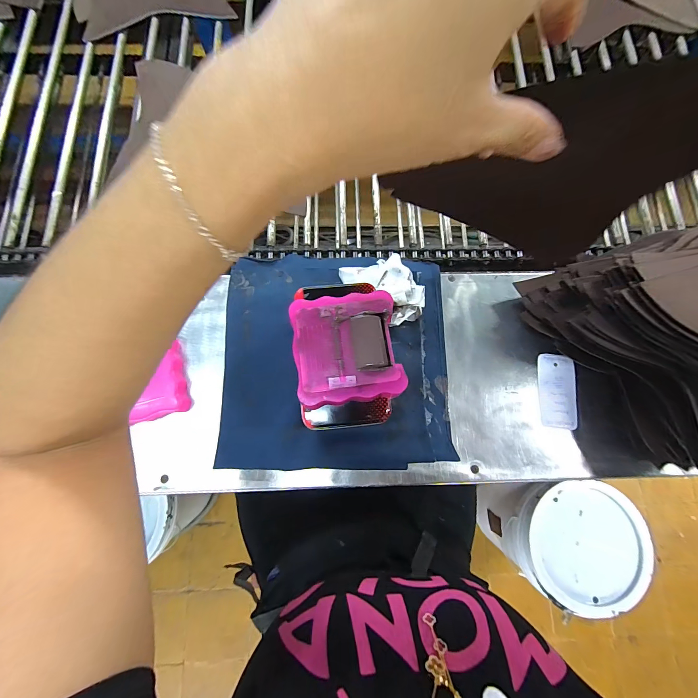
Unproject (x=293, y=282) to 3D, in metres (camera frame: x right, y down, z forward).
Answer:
(-0.078, -0.095, 0.444)

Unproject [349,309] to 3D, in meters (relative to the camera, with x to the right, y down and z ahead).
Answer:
(0.001, -0.041, 0.319)

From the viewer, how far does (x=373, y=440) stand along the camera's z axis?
0.409 m

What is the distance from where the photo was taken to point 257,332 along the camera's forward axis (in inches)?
16.73

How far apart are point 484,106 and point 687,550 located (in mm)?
1690

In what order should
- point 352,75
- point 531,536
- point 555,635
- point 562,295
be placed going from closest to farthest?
point 352,75 → point 562,295 → point 531,536 → point 555,635

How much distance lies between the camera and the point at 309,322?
1.029ft

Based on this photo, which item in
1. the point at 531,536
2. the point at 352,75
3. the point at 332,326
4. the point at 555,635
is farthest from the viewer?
the point at 555,635

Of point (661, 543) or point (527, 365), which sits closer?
point (527, 365)

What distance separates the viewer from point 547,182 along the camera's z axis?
32.7 centimetres

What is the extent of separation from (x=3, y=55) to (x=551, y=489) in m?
1.453

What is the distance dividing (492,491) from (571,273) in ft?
2.648

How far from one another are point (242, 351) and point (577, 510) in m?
0.895

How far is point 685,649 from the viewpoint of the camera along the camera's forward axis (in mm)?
1029

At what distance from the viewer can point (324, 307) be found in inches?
12.57

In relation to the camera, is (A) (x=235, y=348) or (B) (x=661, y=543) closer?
(A) (x=235, y=348)

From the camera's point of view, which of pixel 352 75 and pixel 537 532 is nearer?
pixel 352 75

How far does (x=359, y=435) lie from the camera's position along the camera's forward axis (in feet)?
1.344

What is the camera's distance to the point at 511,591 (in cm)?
102.7

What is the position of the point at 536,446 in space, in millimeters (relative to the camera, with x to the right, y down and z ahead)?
(254, 133, 425)

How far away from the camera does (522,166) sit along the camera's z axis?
1.096 ft

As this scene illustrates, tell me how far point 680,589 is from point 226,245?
1.775 metres

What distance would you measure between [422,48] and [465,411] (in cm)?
40.9
